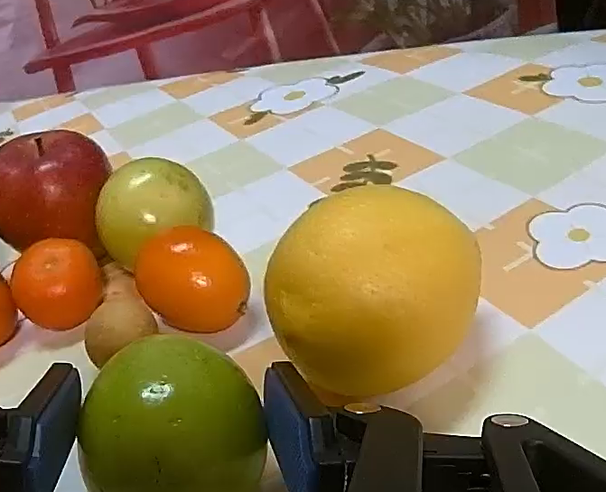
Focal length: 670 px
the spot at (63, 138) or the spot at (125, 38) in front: The spot at (63, 138)
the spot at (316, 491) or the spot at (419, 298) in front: The spot at (316, 491)
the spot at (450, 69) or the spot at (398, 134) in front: The spot at (398, 134)
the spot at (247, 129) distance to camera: 0.406 metres
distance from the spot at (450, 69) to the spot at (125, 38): 0.683 metres
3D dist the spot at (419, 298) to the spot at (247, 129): 0.256 metres
